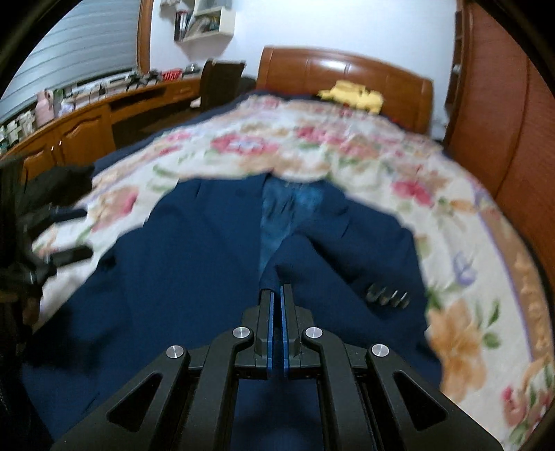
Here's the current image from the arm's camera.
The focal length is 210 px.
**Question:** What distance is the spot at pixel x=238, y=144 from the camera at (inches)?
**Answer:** 28.3 in

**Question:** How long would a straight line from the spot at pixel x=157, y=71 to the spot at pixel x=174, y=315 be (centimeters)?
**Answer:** 208.0 cm

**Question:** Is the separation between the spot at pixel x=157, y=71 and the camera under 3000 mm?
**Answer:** Yes

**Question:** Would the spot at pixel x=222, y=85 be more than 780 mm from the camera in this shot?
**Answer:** Yes

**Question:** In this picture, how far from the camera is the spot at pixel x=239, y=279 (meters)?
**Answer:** 0.262 m

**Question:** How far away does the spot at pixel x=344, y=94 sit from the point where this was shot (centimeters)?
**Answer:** 132.8 cm

